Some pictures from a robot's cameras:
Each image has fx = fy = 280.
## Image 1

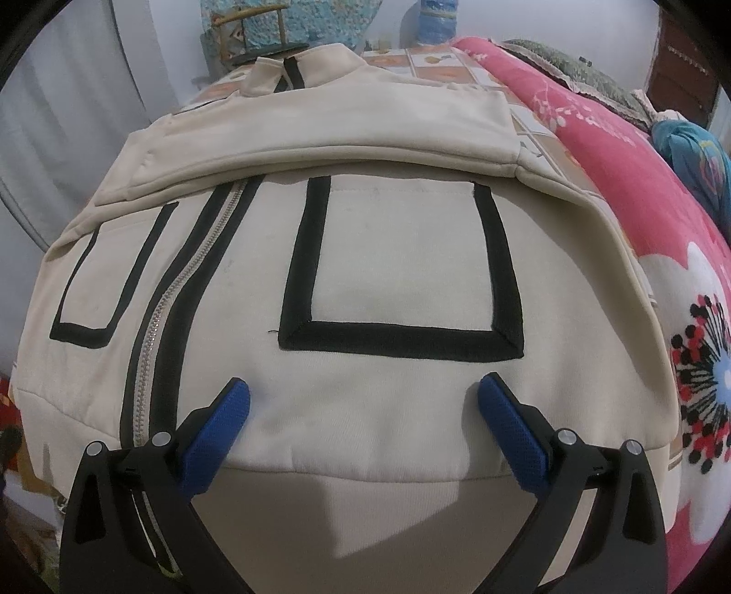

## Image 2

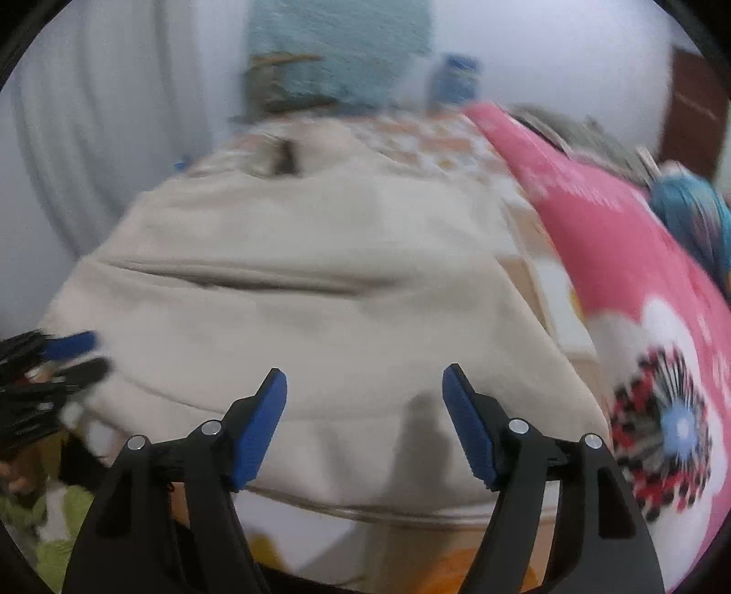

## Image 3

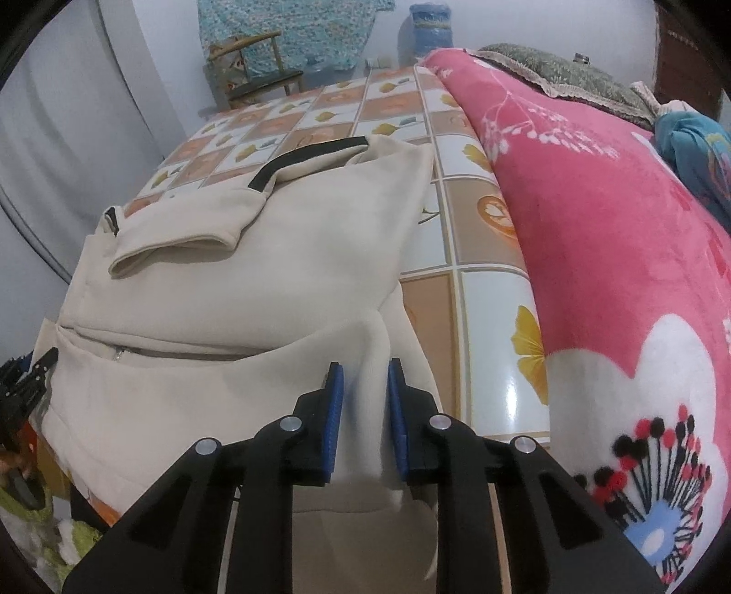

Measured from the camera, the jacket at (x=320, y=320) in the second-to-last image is nineteen centimetres away.
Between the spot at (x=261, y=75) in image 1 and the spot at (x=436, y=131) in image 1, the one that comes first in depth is the spot at (x=436, y=131) in image 1.
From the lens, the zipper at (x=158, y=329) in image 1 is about eleven centimetres away.
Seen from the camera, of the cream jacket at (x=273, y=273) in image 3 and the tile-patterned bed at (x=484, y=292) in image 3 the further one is the cream jacket.
